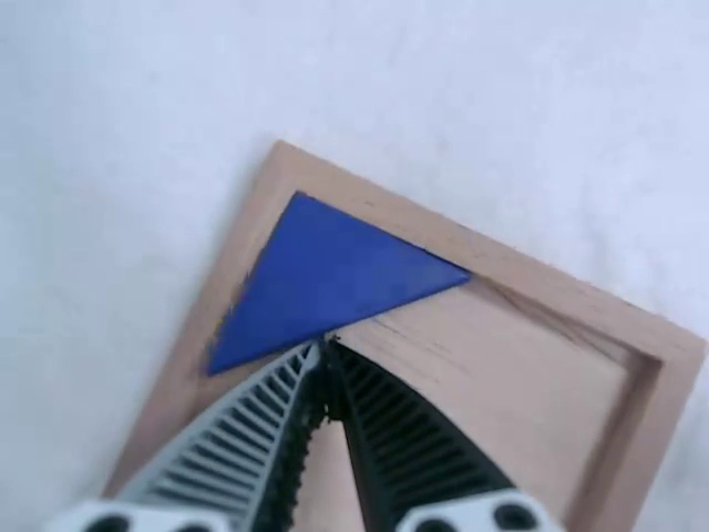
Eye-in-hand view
Relative to the camera, the blue triangle at pixel (322, 278) sits at a depth of 124 mm.
The distance from the camera to the square wooden tray at pixel (554, 293) is 131 mm.
The nearer to the camera, of the point at (485, 489) and the point at (696, 265), is the point at (485, 489).
The camera sees the point at (266, 390) at a depth of 105 mm.
The camera sees the point at (390, 248) at a depth of 126 mm.
